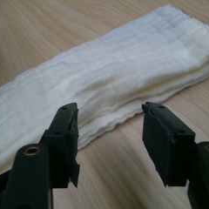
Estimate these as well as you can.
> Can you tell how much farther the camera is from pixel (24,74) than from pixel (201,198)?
I'd say 7.4 cm.
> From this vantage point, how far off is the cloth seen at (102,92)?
The camera is 12.5 cm from the cloth seen at (102,92).
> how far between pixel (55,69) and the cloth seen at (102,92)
It comes to 4.0 cm.
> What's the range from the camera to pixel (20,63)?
It's about 17.2 cm away.
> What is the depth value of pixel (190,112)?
Looks like 13.4 cm.
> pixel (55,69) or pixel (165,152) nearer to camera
Pixel (165,152) is closer to the camera.
